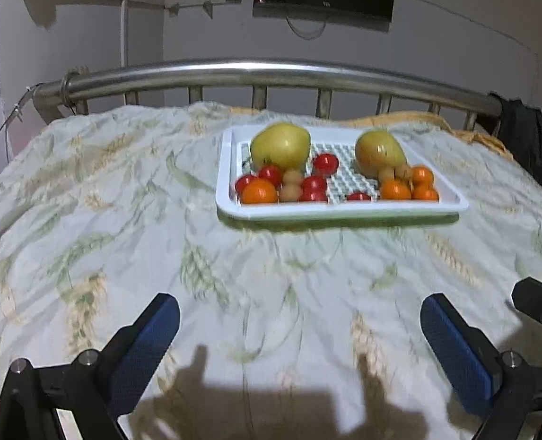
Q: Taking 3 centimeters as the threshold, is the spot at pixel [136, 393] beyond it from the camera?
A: yes
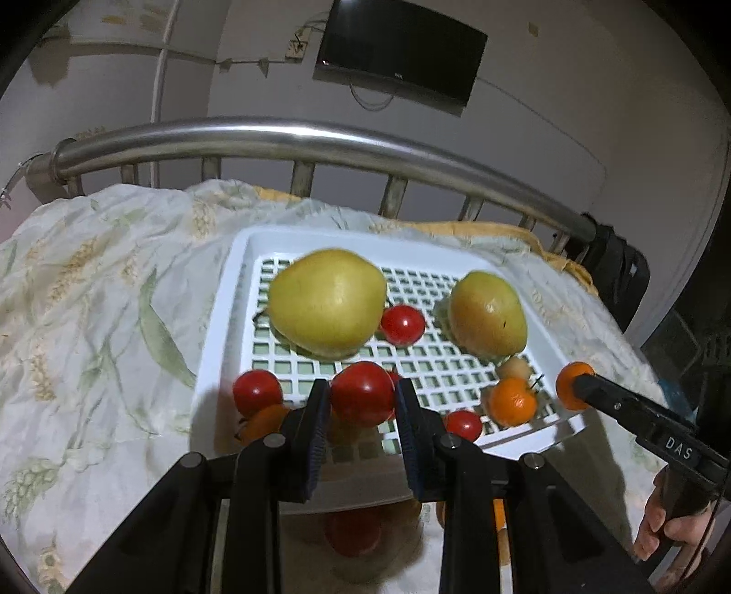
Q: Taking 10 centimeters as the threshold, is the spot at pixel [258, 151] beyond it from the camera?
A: yes
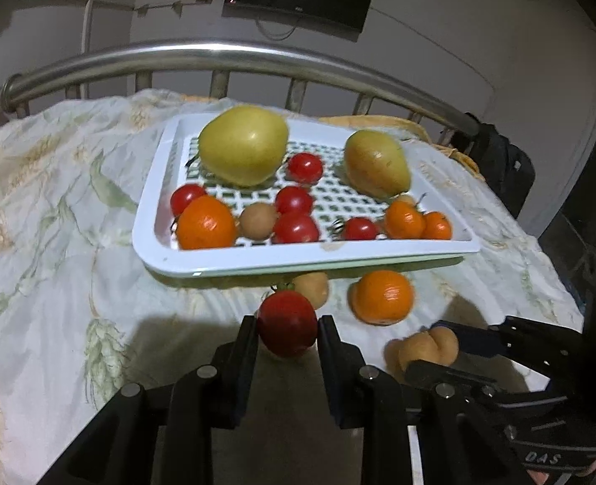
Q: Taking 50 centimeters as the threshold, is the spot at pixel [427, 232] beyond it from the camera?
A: no
